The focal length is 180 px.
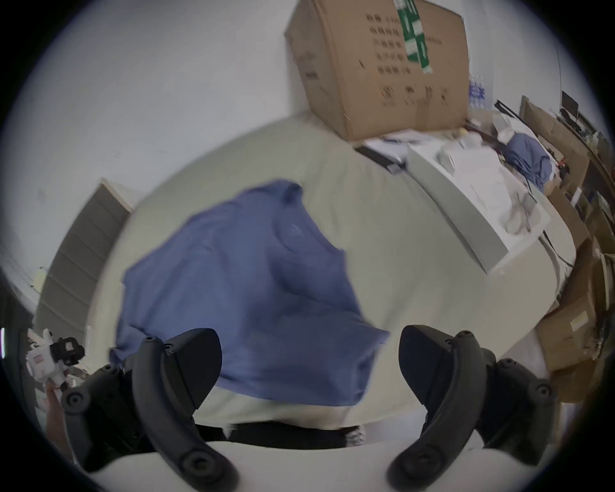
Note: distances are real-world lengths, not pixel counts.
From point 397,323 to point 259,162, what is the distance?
1.970 ft

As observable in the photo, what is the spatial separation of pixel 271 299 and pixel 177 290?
23.1cm

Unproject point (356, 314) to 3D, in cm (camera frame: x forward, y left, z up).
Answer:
(22.6, -6.6, -9.1)

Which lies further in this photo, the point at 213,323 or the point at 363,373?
the point at 213,323

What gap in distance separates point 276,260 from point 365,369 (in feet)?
0.694

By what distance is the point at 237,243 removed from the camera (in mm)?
344

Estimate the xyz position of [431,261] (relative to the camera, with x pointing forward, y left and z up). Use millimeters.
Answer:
(234, -189, -22)

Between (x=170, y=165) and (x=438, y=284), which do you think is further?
(x=170, y=165)

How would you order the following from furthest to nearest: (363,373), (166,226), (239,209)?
(166,226)
(239,209)
(363,373)

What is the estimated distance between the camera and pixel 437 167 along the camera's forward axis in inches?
10.00

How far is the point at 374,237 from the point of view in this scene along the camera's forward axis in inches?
11.32

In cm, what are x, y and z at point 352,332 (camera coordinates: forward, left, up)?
(20.8, -5.7, -10.8)

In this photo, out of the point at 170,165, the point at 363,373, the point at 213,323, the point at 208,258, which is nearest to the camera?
the point at 363,373

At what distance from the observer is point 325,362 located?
0.194 meters

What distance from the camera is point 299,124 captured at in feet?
2.406

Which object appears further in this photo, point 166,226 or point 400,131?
point 166,226

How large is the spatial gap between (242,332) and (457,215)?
1.291 feet

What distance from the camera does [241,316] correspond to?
0.260 m

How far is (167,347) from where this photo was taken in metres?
0.049

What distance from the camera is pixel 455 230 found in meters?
0.247

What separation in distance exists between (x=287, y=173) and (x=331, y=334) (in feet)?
1.347

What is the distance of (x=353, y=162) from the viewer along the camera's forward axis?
1.385ft

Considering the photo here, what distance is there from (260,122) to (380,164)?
828 mm
